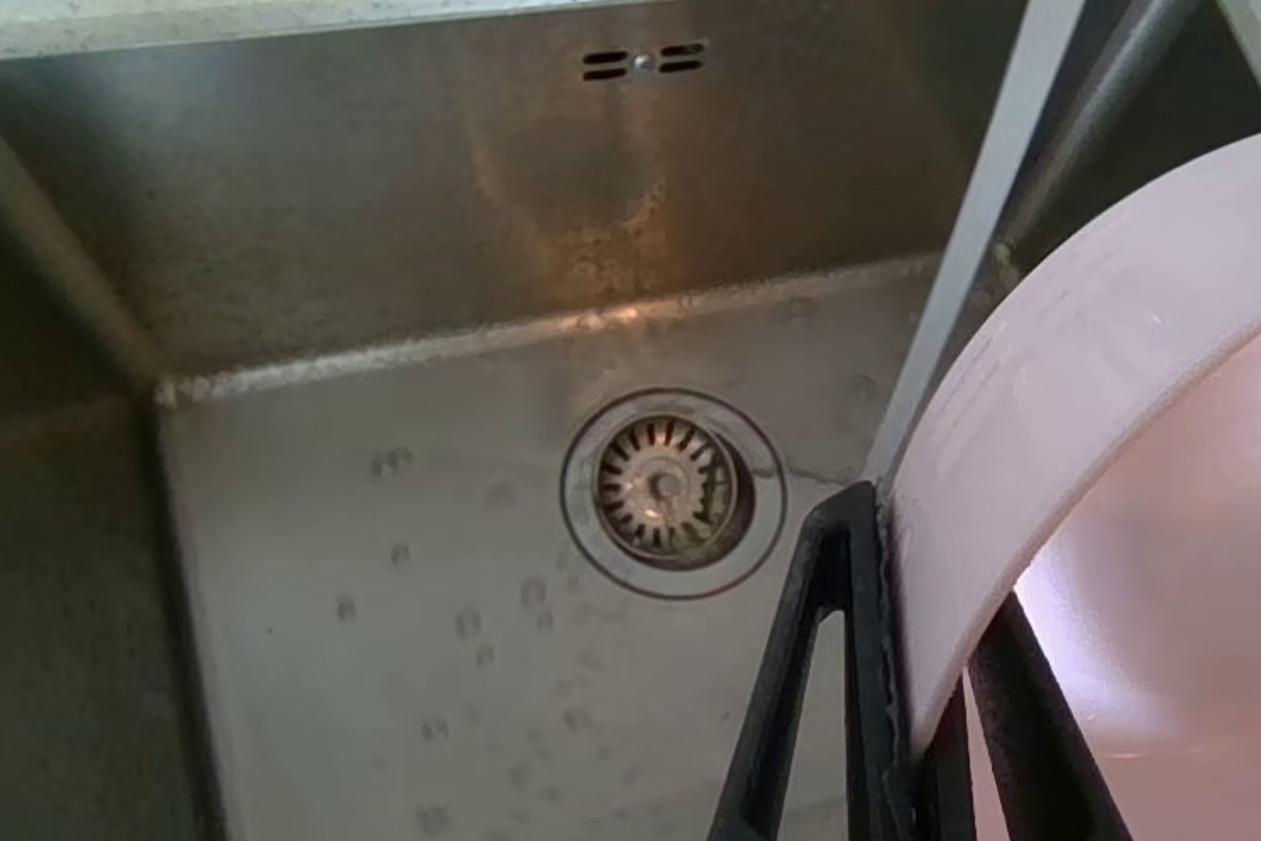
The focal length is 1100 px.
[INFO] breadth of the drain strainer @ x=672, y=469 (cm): 11.6
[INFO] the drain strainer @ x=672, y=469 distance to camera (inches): 23.0
